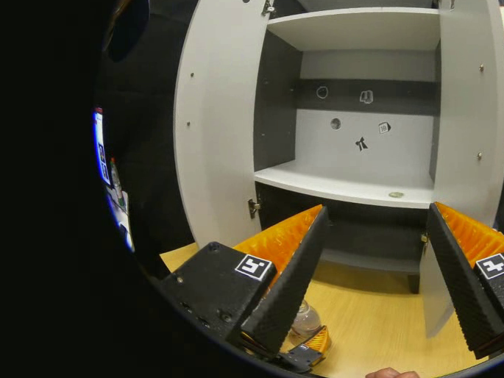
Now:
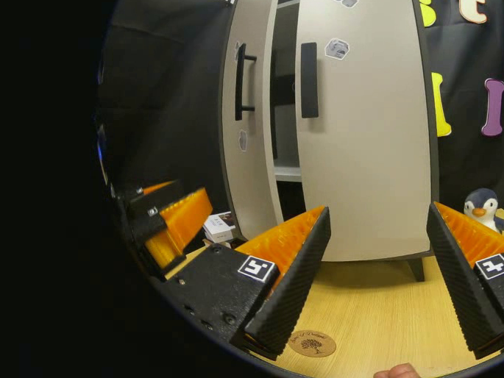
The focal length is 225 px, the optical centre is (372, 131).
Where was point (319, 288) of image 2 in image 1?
[319, 291]
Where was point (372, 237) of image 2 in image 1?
moved
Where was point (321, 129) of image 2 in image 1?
moved
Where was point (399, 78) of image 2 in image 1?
moved
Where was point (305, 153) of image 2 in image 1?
moved
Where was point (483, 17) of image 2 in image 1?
out of view
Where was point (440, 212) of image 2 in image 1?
on the gripper
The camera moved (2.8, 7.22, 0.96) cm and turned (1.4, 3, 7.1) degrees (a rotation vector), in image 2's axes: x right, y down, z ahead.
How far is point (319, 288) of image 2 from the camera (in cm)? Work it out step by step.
In image 1: (319, 291)
Lens distortion: too large to triangulate
Depth by eye ≈ 38.6 cm
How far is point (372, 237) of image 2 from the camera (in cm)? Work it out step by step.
In image 1: it moved, so can't triangulate
Depth by eye ≈ 31.6 cm
